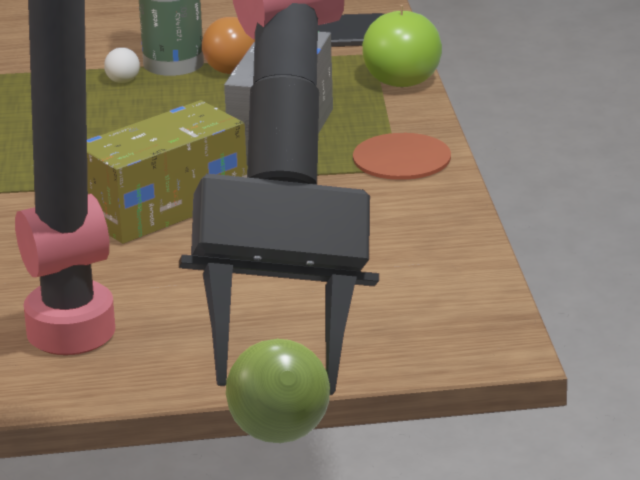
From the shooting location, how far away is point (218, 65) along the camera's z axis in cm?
220.9

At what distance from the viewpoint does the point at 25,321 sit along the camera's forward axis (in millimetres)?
1776

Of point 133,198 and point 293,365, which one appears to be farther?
point 133,198

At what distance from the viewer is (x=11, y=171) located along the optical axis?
6.737ft

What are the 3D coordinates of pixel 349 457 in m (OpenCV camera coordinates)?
(0.040, 0.295, 3.025)

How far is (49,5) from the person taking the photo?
1.60 meters

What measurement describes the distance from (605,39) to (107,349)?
2.62m

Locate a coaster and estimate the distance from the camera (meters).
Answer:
(401, 156), 2.048 meters

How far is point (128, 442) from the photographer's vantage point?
5.560ft

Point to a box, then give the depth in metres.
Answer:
(161, 166), 1.918 metres

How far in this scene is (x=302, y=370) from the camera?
4.477 ft

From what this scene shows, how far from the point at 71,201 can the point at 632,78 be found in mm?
2515

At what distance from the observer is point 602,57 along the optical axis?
4.18 meters

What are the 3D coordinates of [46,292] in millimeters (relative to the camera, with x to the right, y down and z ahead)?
(-215, 41, 1758)

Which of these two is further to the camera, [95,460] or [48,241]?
[95,460]

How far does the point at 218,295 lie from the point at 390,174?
641 mm

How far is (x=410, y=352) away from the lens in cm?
175.4

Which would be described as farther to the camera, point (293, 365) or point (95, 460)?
point (95, 460)

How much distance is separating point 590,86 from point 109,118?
204.4 cm
